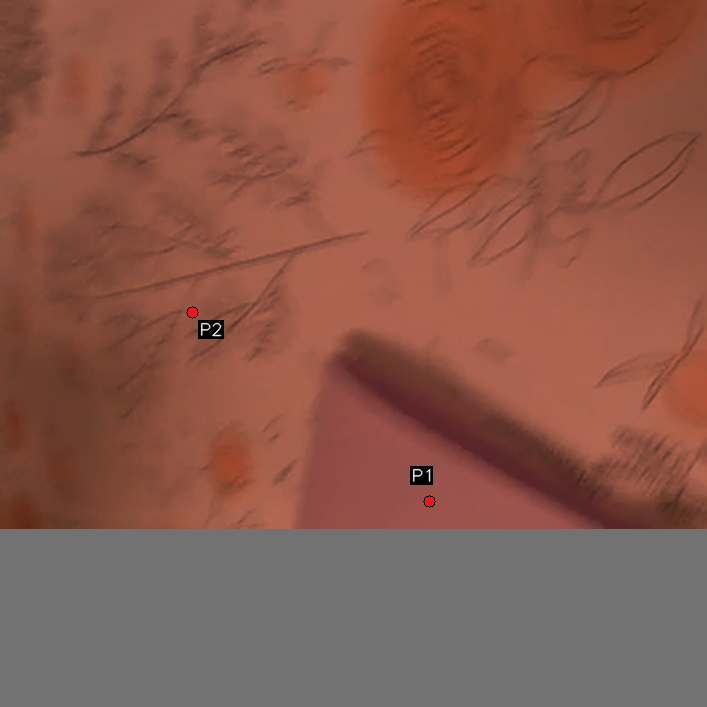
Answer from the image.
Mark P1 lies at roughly 18 centimeters from the camera.
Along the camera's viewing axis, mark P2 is 24 centimeters out.
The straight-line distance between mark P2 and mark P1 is 9 centimeters.
